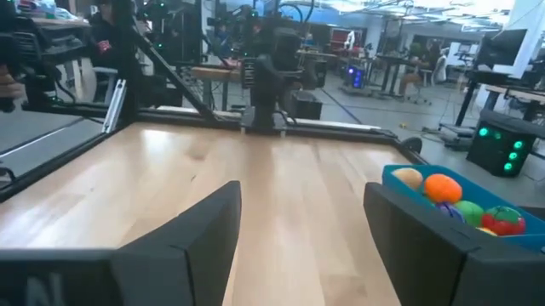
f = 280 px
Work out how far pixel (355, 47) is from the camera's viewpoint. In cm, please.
443.2 cm
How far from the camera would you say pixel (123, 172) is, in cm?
48.5 cm
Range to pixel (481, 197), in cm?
41.2 cm
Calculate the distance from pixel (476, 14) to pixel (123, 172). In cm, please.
511.4 cm
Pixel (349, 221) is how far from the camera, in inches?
16.5 in
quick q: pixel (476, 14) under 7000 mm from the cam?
yes
